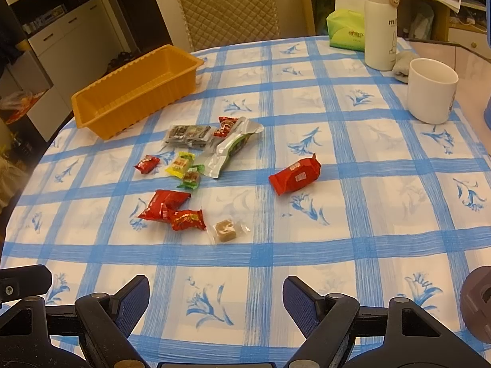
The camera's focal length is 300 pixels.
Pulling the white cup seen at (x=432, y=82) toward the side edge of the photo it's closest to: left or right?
right

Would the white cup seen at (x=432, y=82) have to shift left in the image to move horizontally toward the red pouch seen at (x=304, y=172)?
yes

